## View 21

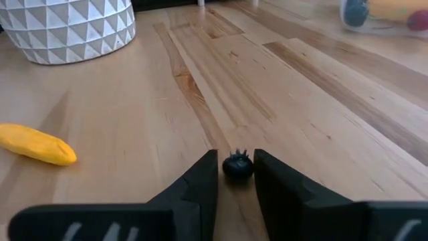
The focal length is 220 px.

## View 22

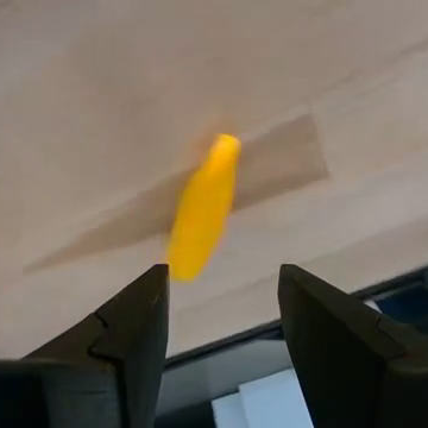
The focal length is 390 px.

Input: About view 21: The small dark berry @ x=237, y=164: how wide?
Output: 14 millimetres
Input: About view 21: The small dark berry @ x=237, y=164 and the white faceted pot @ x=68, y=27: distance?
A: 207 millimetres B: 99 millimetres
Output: A
